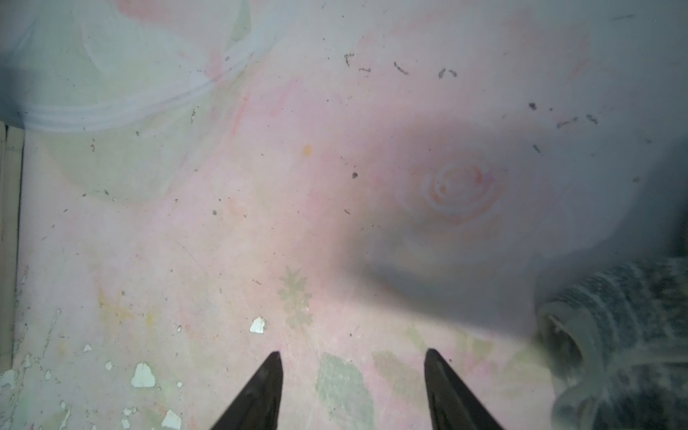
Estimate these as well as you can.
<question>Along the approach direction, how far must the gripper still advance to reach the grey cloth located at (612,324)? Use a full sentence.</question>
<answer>The grey cloth located at (612,324) lies ahead of the gripper tips, along the gripper axis, by 1.2 cm.</answer>
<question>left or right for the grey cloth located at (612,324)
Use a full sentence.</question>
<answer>Relative to the gripper, the grey cloth located at (612,324) is on the right.</answer>
